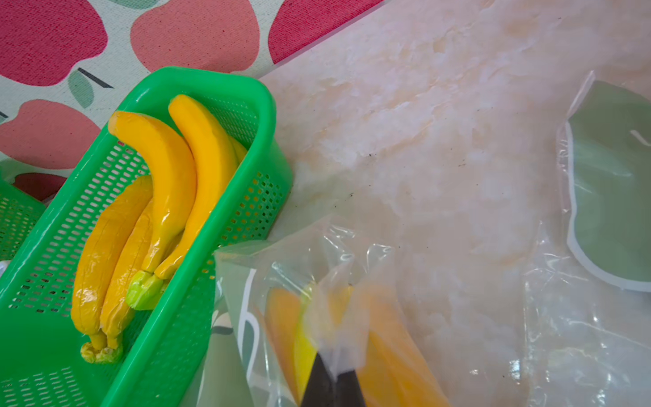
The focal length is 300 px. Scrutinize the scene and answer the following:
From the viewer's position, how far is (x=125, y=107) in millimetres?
370

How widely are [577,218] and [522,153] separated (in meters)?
0.064

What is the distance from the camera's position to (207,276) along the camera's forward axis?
0.235m

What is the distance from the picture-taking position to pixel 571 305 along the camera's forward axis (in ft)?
0.634

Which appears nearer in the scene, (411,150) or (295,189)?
(411,150)

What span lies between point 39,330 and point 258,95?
36.5 cm

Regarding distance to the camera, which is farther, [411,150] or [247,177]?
[411,150]

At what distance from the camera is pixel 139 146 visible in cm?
28.8

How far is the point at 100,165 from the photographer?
366mm

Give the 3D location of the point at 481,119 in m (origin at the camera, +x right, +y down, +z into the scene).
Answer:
(0.140, -0.070, 0.268)

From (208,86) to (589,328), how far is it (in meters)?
0.362

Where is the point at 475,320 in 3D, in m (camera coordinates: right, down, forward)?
(0.106, 0.077, 0.213)

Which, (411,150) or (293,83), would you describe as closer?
(411,150)

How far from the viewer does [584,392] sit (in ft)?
0.580

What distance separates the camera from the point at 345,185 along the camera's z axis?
1.003 feet

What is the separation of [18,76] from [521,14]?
64.8 cm

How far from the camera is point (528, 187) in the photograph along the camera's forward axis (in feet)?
0.757
